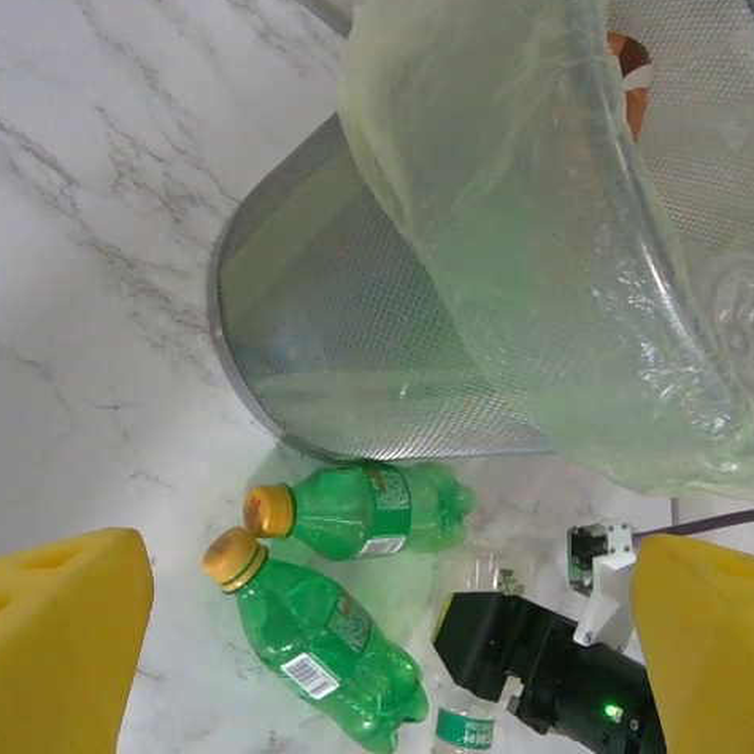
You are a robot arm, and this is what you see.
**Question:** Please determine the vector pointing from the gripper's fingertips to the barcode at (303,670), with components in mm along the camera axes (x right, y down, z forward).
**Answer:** (-44, 130, 234)

